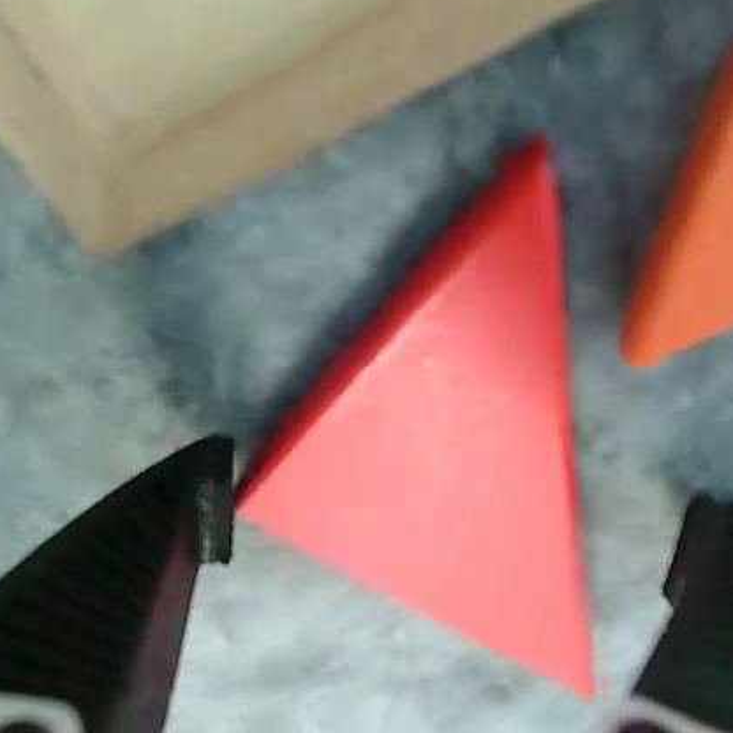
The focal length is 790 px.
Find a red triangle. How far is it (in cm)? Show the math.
Position in the image: (418, 473)
Edge pixels: (274, 440), (569, 418)
Apparent size = √((569 − 274)² + (440 − 418)²) = 296 px
True size ≈ 3.9 cm
Distance from the camera = focal length × true size ÷ apparent size = 790 × 3.9 ÷ 296 = 10.4 cm
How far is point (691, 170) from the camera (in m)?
0.084
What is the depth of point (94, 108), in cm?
8.6
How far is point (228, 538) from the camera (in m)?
0.113
